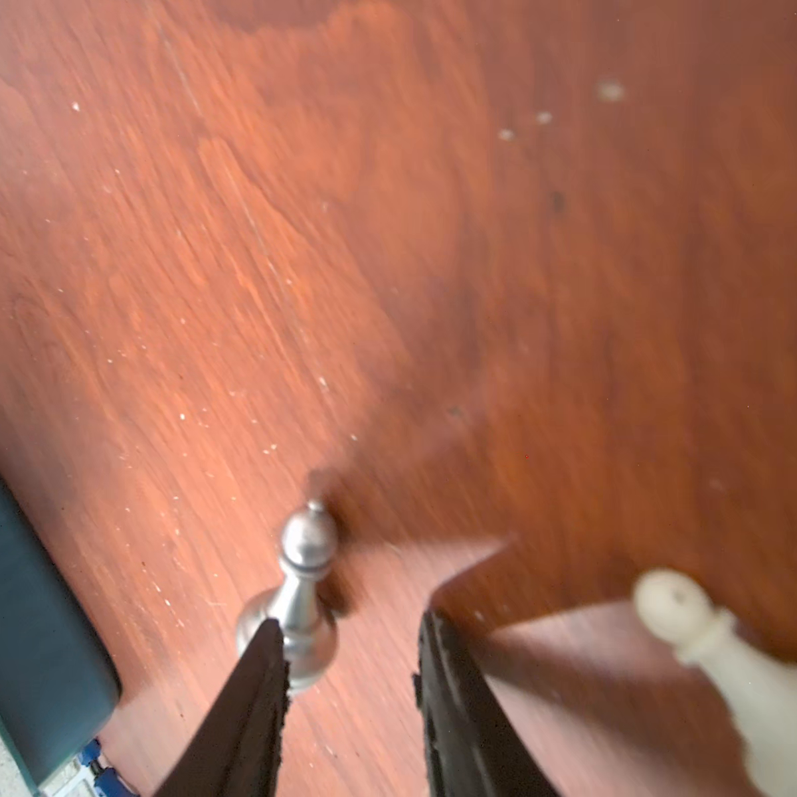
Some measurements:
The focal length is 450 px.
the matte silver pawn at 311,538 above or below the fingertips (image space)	above
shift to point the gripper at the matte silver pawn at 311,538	0.01 m to the left, then 0.02 m up
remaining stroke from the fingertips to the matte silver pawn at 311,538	0.01 m
